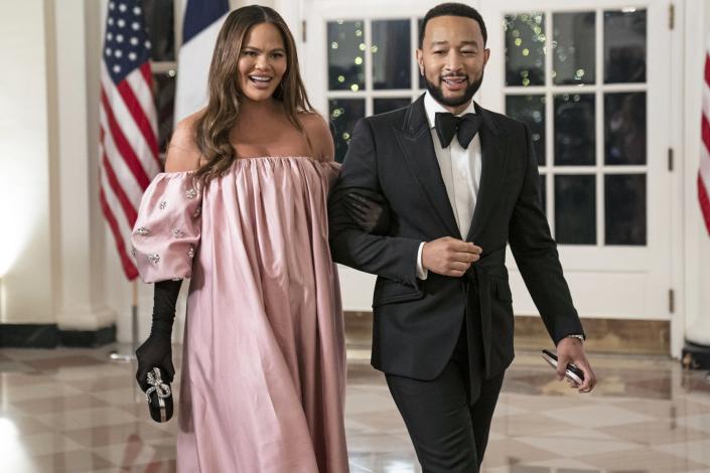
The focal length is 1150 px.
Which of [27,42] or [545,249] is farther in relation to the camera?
[27,42]

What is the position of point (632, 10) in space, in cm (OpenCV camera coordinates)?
(153, -124, 633)

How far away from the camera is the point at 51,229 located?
7.00 m

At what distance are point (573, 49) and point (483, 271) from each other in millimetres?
4314

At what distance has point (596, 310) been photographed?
6.43 meters

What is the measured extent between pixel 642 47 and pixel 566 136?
634 mm

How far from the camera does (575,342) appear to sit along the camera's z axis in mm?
2486

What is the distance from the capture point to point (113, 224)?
262 inches

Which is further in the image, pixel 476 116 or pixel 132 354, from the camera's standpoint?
pixel 132 354

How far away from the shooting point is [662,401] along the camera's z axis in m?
5.34

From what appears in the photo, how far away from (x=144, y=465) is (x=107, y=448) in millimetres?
365

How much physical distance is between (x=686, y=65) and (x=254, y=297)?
428 centimetres

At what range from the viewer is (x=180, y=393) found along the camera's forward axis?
9.04 feet

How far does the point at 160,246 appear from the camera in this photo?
261cm

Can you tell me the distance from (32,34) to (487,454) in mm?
4007

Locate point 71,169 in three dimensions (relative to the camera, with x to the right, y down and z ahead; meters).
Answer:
(-1.72, -0.41, 6.98)

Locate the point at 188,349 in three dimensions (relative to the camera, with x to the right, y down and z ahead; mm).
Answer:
(-388, 264, 2686)

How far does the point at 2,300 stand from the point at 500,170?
523cm

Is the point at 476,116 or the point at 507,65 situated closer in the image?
the point at 476,116

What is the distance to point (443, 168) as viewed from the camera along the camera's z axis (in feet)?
7.93

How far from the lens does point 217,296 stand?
260cm
